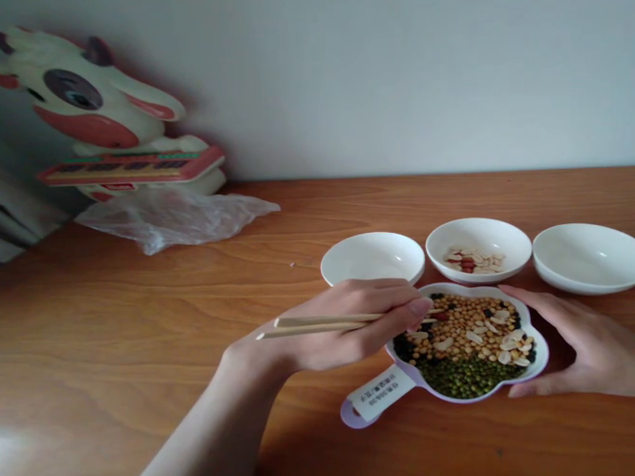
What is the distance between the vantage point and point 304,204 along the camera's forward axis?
1.883 feet

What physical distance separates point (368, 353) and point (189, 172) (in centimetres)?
49.1

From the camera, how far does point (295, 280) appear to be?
41.3cm

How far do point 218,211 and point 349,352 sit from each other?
0.401 metres

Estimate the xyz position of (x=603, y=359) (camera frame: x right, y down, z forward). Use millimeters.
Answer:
(218, 127, 170)

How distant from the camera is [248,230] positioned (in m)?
0.544

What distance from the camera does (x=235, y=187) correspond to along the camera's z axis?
2.192 ft

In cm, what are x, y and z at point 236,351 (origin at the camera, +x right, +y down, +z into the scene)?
(-5.5, 10.7, 22.8)

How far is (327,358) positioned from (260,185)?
1.756 feet

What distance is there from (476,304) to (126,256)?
54.0 cm

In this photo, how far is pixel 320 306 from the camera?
216 mm

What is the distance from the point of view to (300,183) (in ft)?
2.103

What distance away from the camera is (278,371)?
0.676ft

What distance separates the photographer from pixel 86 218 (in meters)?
0.536

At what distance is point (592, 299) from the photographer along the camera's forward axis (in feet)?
0.803

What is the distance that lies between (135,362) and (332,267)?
246 millimetres

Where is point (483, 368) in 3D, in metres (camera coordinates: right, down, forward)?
(0.141, 0.152, 0.220)

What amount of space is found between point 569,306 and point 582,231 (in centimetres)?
12.5
